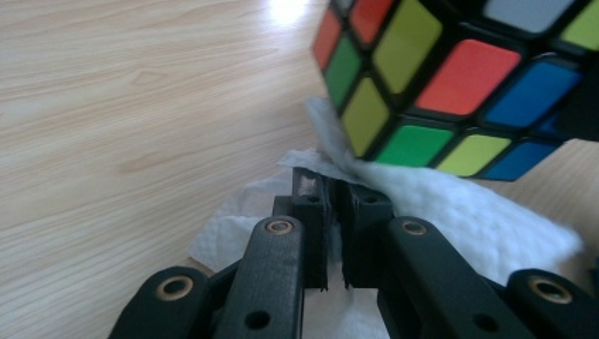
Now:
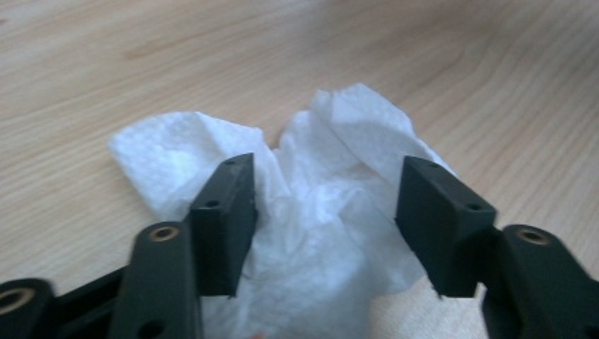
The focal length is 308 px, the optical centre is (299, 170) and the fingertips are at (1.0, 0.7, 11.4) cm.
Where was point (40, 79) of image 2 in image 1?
[26, 189]
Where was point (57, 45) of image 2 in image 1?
[50, 150]
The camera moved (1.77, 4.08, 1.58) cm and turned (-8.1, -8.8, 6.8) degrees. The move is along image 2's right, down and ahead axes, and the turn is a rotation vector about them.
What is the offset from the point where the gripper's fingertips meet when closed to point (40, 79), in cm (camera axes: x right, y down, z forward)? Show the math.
Same point in image 1: (26, 189)
Lens distortion: small
Without the rotation = (26, 189) rotated by (8.1, 8.8, -6.8) degrees = (103, 172)
Shift in y = 172 - 79 = 93 px
Pixels from centre = 172 - 170 = 2 px
Depth = (focal length * move down - pixels from centre * move ahead) / shift = (308 * 4.08 - 2 * 1.58) / 93 = (1256.64 - 3.16) / 93 = 1253.48 / 93 = 13.5 cm
Right of the camera = (x - centre x) * depth / focal length = (40 - 299) * 13.5 / 308 = -11.4 cm
Down from the camera = (y - centre y) * depth / focal length = (79 - 170) * 13.5 / 308 = -4.0 cm
Offset = (right, down, depth) - fingertips = (-11.4, -4.0, 13.5) - (1.0, 0.7, 11.4) = (-12.4, -4.7, 2.1) cm
Would the fingertips close on that exact spot? no
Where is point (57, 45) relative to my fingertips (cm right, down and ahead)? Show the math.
Same point in image 1: (50, 150)
Lens distortion: small
Without the rotation = (50, 150) rotated by (8.1, 8.8, -6.8) degrees = (115, 135)
Shift in y = 135 - 45 = 90 px
Pixels from centre = 135 - 170 = -35 px
Depth = (focal length * move down - pixels from centre * move ahead) / shift = (308 * 4.08 - (-35) * 1.58) / 90 = (1256.64 - (-55.3)) / 90 = 1311.94 / 90 = 14.6 cm
Right of the camera: about -11.6 cm
Down from the camera: about -6.0 cm
Offset = (right, down, depth) - fingertips = (-11.6, -6.0, 14.6) - (1.0, 0.7, 11.4) = (-12.6, -6.7, 3.2) cm
Would the fingertips close on that exact spot? no
